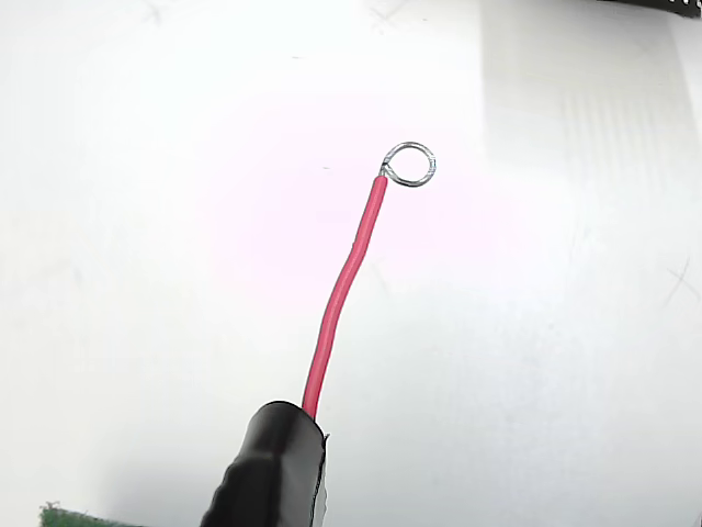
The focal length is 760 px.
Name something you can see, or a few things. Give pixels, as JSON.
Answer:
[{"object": "red wire", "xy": [342, 295]}, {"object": "black sleeve", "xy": [272, 471]}, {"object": "ring terminal", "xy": [411, 165]}]

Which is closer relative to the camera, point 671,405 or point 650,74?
point 671,405

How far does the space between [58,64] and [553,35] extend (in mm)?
226

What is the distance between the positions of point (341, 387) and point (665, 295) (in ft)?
0.388

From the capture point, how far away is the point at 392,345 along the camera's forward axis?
25.0 centimetres

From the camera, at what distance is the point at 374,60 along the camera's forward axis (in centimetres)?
30.3

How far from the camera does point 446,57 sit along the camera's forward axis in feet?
0.991

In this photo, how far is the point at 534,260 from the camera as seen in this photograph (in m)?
0.260

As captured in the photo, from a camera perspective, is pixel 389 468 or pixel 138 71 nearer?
pixel 389 468

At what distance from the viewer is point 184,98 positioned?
0.299m

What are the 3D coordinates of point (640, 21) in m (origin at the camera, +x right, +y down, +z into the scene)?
(0.123, -0.113, 0.310)

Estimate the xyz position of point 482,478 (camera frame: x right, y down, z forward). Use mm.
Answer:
(35, 67, 229)

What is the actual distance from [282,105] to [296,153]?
2.4 cm

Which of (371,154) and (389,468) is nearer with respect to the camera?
(389,468)

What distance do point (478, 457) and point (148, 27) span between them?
0.236 meters

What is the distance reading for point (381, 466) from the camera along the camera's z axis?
0.762 feet

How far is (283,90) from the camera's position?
11.73 inches

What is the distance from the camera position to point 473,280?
0.258 m
